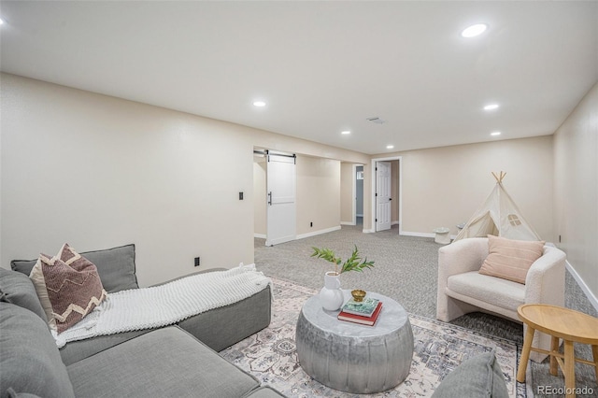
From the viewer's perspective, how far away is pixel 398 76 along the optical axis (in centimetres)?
252

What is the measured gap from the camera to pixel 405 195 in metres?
7.46

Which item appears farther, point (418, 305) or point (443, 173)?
point (443, 173)

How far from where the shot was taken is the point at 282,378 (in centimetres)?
182

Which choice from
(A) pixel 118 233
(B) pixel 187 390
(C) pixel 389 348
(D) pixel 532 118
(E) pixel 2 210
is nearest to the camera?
(B) pixel 187 390

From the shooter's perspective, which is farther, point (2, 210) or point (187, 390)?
point (2, 210)

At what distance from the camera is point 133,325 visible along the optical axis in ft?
5.64

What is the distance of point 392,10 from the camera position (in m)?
1.61

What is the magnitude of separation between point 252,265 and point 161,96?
2.10m

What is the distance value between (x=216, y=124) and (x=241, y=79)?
152 cm

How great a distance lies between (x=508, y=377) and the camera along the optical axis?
1790 millimetres

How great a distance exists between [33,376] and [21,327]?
0.35 meters

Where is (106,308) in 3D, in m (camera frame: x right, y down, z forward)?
(-1.34, 0.76, 1.90)

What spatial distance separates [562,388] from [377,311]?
1166 millimetres

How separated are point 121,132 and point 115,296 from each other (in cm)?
185

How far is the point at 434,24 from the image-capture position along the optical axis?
5.73 ft

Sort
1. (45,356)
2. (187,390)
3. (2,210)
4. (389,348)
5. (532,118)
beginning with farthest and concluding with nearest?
(532,118)
(2,210)
(389,348)
(187,390)
(45,356)

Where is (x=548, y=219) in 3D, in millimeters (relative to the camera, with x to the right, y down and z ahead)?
(5083, 410, 5602)

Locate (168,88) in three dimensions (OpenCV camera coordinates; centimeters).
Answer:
(-132, -113, 279)

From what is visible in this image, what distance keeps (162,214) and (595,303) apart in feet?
16.0

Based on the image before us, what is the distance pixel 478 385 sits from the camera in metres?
0.65

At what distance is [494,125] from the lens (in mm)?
4559

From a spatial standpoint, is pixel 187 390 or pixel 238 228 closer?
pixel 187 390
